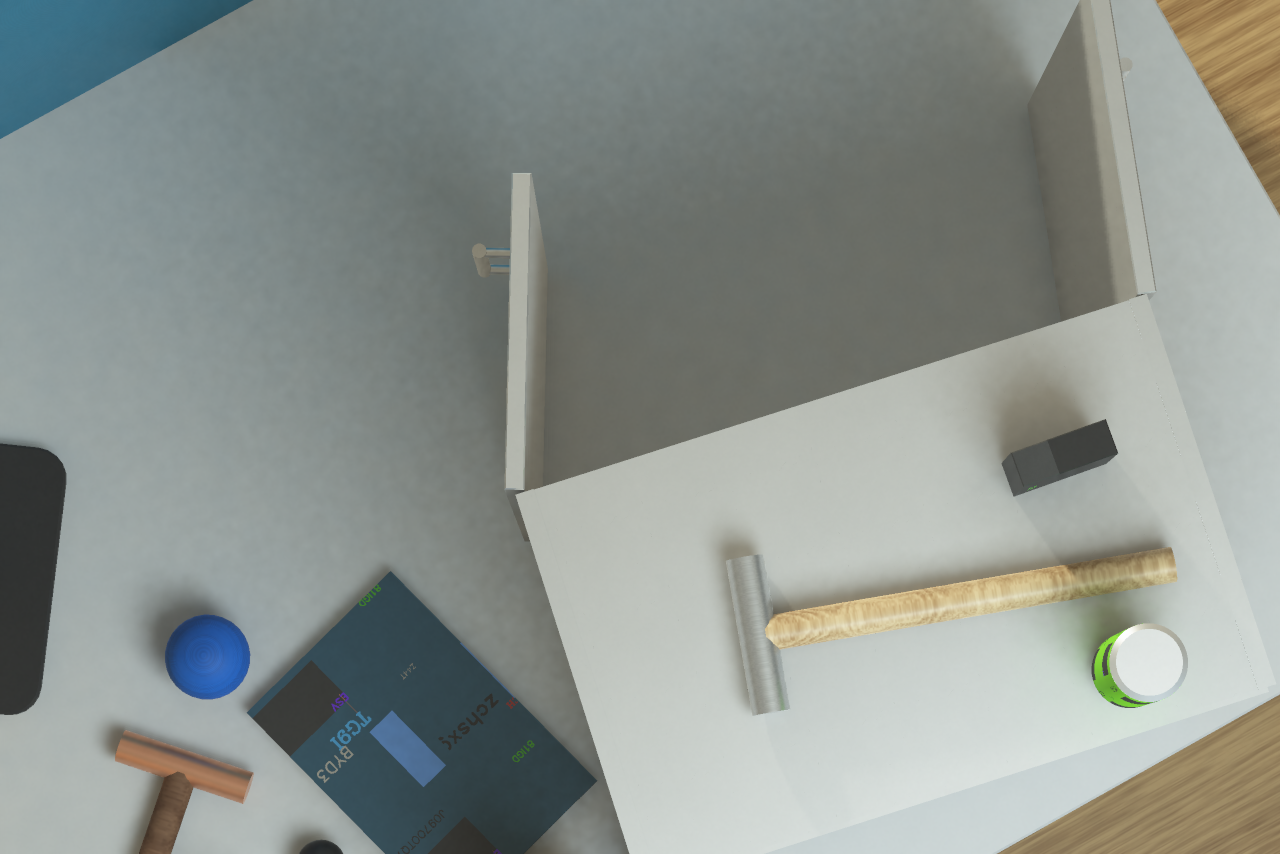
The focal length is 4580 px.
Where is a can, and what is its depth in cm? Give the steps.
Position in the image: (1140, 666)
Opposite edges: (1127, 629), (1151, 702)
Size in pixels = √((1151 - 1127)² + (702 - 629)²) = 77 px
Actual size ≈ 5.2 cm
Depth = focal length × actual size / size in pixels = 4580 × 5.2 / 77 = 309.3 cm
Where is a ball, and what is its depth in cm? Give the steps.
Position in the image: (207, 657)
Opposite edges: (165, 657), (249, 657)
Size in pixels = 249 - 165 = 84 px
Actual size ≈ 6.7 cm
Depth = focal length × actual size / size in pixels = 4580 × 6.7 / 84 = 365.3 cm
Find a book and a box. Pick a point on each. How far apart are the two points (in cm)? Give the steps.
Book: at (419, 735), depth ≈ 372.1 cm
Box: at (1059, 457), depth ≈ 313.8 cm
Gap in the image plane ≈ 52.1 cm
Depth gap = 372.1 - 313.8 = 58.3 cm
Straight-line distance = √(gap in the image plane² + depth gap²) = √(52.1² + 58.3²) = 78.2 cm
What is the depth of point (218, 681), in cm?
368.0
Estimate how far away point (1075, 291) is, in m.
3.624
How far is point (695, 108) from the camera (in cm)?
378.3
